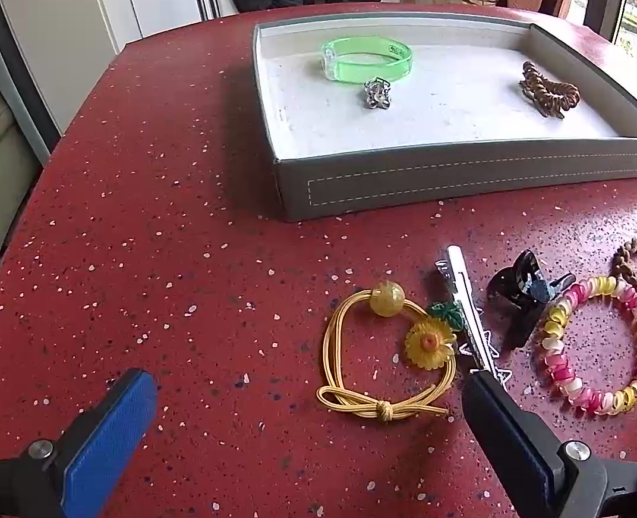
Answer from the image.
### distance the point at x=331, y=135 and the point at x=292, y=121
[a] 0.055 meters
[b] 0.098 meters
[c] 0.031 meters
[d] 0.017 meters
c

### How far is the point at x=292, y=121 from where the picture was taken?
[a] 1.344 meters
[b] 0.739 meters
[c] 0.223 meters
[d] 0.406 meters
c

### Looking at this photo, is the point at x=479, y=352 farther from the camera than the point at x=331, y=135?
[a] Yes
[b] No
b

### distance from camera to the point at x=435, y=426?
[a] 0.039 meters
[b] 0.115 meters
[c] 0.055 meters
[d] 0.080 meters
b

### please estimate depth for the point at x=337, y=474
[a] 0.075 meters
[b] 0.107 meters
b

### How far is the point at x=367, y=353 away from the point at x=337, y=474?
[a] 0.018 meters
[b] 0.029 meters
[c] 0.011 meters
[d] 0.047 meters
d

### how far away is the point at x=325, y=169 from the camera in this shot
[a] 0.149 meters
[b] 0.104 meters
[c] 0.073 meters
a

